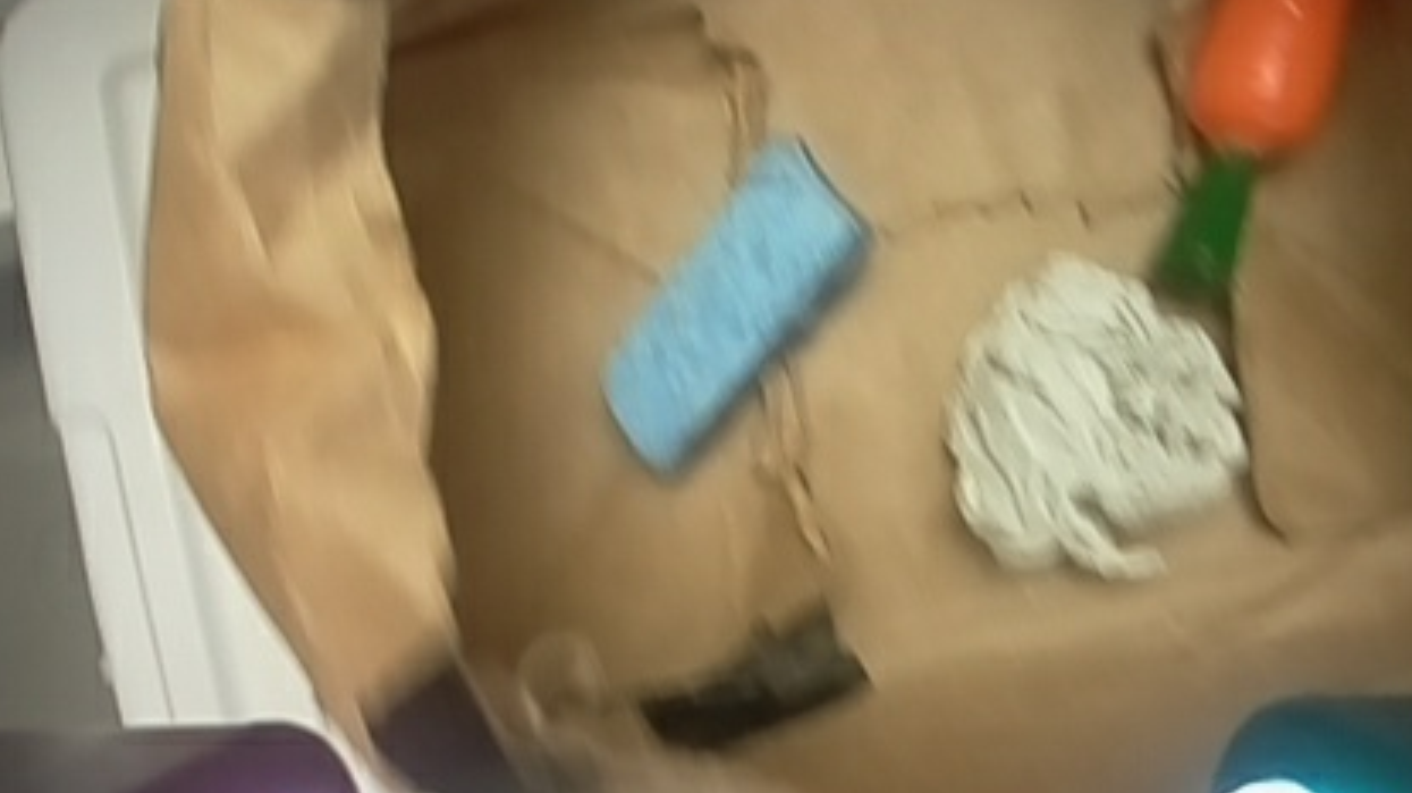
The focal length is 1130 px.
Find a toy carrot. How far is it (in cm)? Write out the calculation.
Location: (1281, 28)
Edges: (1200, 32), (1337, 72)
Apparent span = √((1337 - 1200)² + (72 - 32)²) = 143 px
True span ≈ 2.9 cm
Depth = focal length × true span / apparent span = 1130 × 2.9 / 143 = 22.9 cm
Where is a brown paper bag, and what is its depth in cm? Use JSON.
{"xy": [297, 430], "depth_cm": 14.9}
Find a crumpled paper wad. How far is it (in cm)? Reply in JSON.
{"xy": [1093, 416], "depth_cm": 21.9}
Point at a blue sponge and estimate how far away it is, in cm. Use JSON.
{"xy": [729, 304], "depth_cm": 22.6}
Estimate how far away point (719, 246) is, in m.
0.228
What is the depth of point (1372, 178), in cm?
24.7
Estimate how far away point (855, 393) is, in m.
0.252
